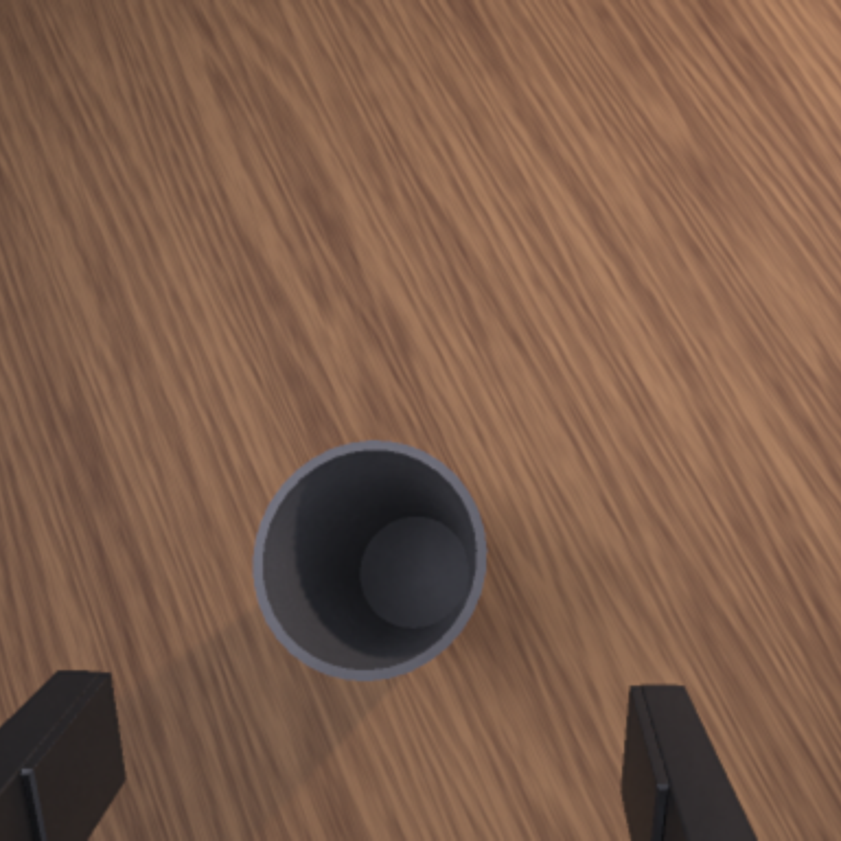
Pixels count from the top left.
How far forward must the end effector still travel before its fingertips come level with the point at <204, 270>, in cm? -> 25.6 cm from the fingertips.
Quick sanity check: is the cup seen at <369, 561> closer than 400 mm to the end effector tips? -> yes
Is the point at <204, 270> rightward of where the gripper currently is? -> no
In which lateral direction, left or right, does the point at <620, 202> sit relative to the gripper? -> That's right.
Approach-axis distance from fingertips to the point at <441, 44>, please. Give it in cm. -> About 31.2 cm.
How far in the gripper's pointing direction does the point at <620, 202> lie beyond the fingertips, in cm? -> Roughly 25.9 cm.
